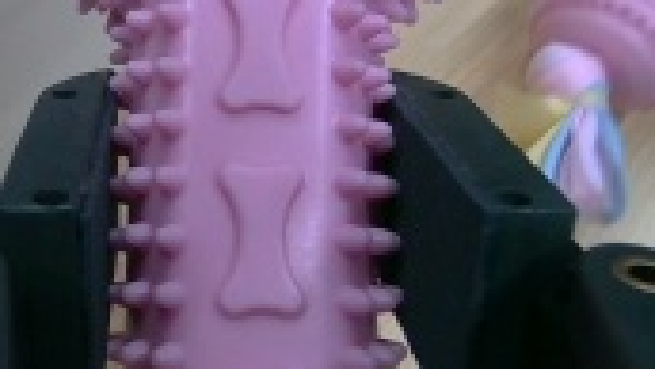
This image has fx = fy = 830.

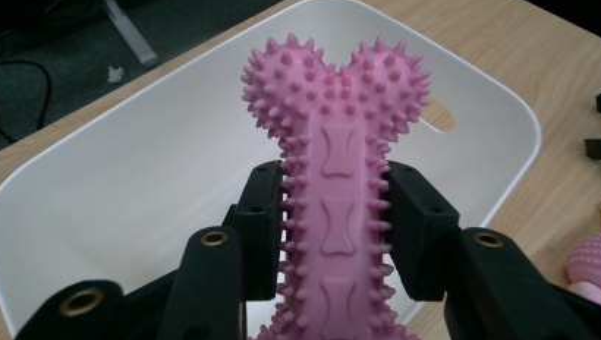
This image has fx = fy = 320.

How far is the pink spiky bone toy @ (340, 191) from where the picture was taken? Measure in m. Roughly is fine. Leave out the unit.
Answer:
0.08
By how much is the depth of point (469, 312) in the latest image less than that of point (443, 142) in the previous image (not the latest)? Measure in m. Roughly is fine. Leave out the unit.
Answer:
0.02
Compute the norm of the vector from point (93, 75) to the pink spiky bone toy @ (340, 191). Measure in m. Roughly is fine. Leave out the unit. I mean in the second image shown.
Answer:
1.56
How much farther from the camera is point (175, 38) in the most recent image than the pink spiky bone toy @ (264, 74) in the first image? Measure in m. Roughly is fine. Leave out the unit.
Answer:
1.32
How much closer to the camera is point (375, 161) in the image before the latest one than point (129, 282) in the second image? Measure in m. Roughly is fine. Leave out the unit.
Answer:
0.16
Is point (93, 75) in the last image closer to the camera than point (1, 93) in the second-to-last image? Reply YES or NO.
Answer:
NO.
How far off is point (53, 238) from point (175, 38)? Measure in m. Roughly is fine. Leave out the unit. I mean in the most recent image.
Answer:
1.44
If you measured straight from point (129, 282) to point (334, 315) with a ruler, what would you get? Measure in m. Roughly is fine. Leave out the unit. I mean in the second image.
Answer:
0.23
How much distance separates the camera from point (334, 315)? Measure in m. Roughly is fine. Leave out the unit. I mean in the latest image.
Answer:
0.07
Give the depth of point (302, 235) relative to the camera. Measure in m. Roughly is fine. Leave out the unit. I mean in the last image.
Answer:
0.08
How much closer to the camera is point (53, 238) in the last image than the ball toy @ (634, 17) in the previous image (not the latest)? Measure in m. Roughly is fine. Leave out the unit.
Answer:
0.08
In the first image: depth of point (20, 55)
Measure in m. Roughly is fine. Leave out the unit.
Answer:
0.18
